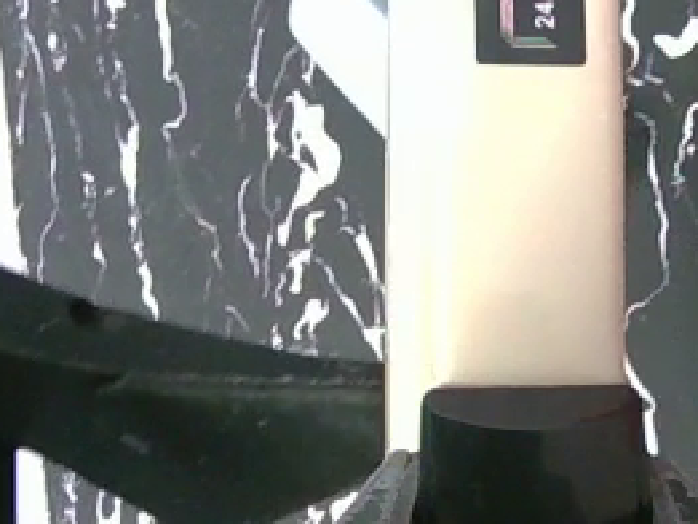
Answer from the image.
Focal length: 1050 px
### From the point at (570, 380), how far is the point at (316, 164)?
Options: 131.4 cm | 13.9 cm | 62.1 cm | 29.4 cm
29.4 cm

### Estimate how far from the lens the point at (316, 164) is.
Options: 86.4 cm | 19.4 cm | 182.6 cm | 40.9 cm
40.9 cm

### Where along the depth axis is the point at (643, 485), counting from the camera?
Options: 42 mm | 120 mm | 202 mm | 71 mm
120 mm

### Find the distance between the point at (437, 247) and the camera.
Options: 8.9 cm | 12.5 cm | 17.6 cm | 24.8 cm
12.5 cm

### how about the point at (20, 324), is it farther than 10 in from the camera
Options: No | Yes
No

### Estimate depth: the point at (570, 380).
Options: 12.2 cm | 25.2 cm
12.2 cm

